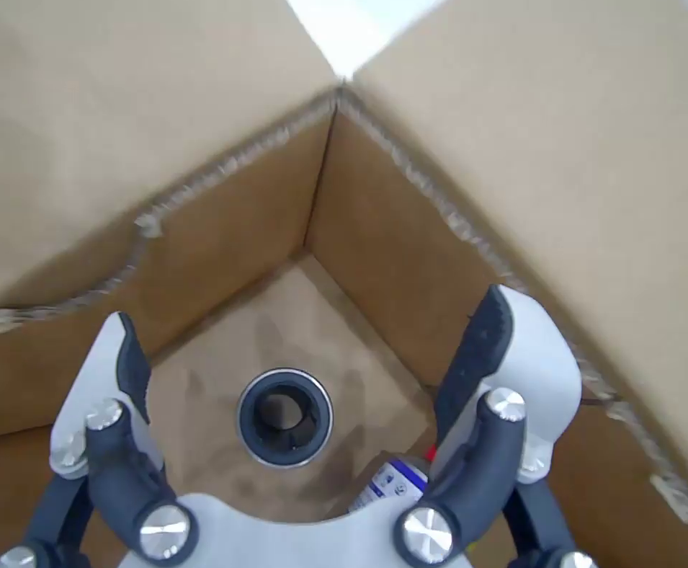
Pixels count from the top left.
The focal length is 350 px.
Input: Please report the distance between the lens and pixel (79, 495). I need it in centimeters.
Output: 6.7 centimeters.
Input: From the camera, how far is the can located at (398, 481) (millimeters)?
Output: 205 millimeters.
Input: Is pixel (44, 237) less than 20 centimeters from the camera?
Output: Yes.
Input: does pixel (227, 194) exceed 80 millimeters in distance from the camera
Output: Yes.
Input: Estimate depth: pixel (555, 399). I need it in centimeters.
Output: 8.1 centimeters.
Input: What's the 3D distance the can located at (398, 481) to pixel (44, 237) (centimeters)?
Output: 21.4 centimeters.
